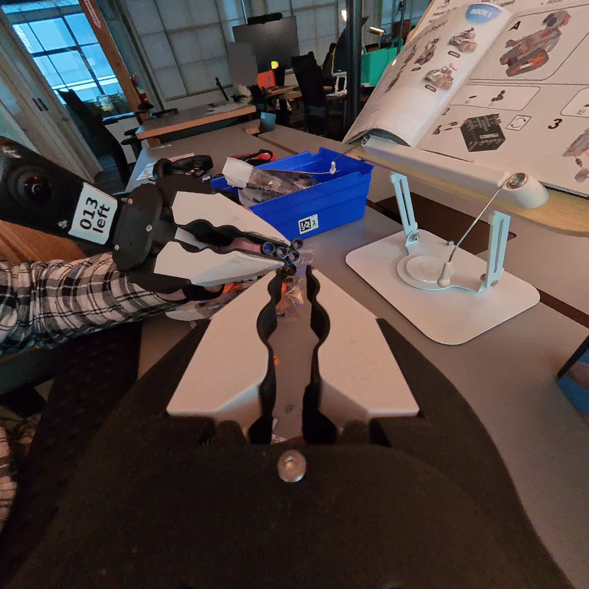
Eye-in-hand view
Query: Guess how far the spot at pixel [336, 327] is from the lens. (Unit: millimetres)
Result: 90
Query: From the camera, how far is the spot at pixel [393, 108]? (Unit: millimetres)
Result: 264
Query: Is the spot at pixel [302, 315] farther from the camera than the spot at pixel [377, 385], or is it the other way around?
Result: spot at pixel [302, 315]
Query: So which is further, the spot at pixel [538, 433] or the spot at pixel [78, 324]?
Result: spot at pixel [78, 324]
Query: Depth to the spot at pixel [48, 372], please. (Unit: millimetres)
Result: 454
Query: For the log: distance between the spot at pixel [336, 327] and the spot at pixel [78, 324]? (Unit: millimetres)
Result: 394
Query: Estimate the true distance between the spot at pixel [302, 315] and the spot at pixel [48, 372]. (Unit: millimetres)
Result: 488
